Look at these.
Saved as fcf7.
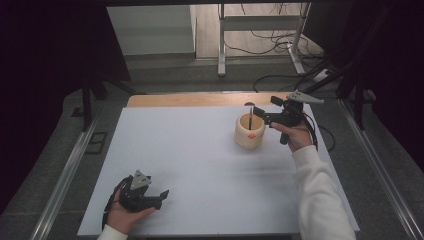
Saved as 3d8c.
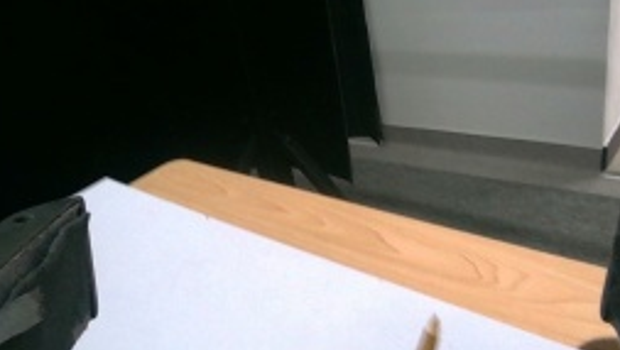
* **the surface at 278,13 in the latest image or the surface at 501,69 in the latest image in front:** surface at 278,13 in the latest image
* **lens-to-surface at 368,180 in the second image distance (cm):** 177
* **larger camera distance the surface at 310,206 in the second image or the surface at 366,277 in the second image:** surface at 310,206 in the second image
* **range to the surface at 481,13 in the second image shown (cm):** 155
